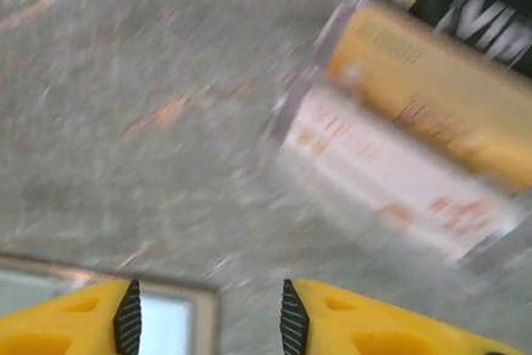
The dark chip card marked LOGO at x=490, y=27 appears at a camera distance of 0.172 metres.
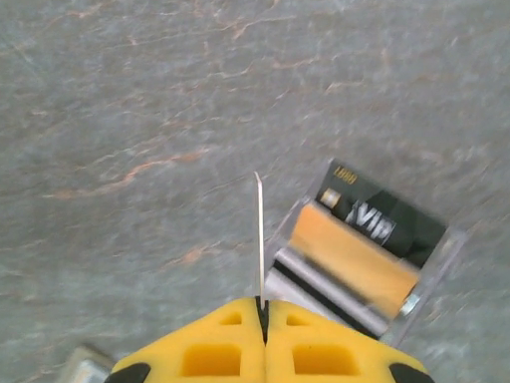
The black VIP card at x=399, y=226 appears at a camera distance of 0.252 metres.
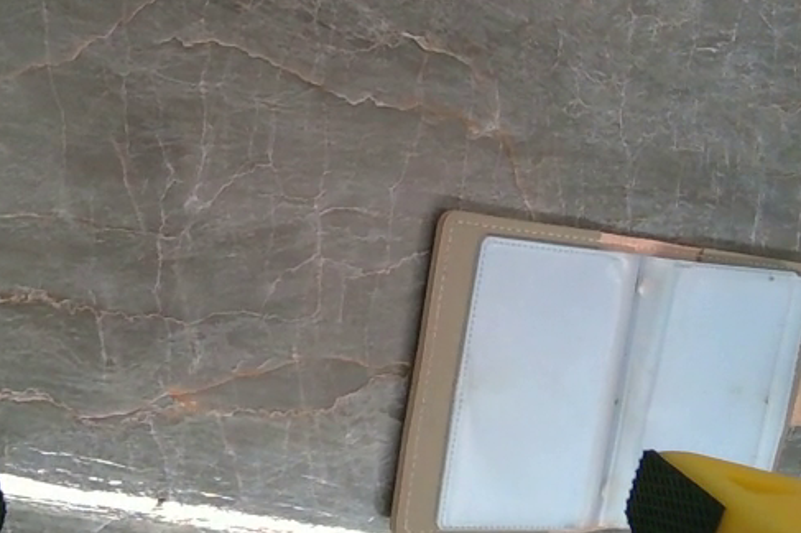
The wallet at x=583, y=347 appears at a camera distance of 0.209 metres.
